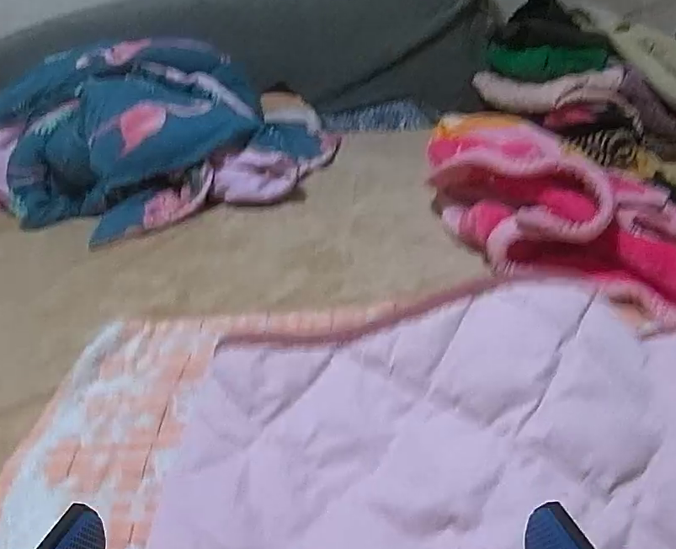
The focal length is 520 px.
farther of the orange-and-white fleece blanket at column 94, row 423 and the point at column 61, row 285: the point at column 61, row 285
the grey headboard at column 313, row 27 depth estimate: 177.1 centimeters
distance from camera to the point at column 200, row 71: 127.5 centimeters
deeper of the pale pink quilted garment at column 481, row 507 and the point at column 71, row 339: the point at column 71, row 339
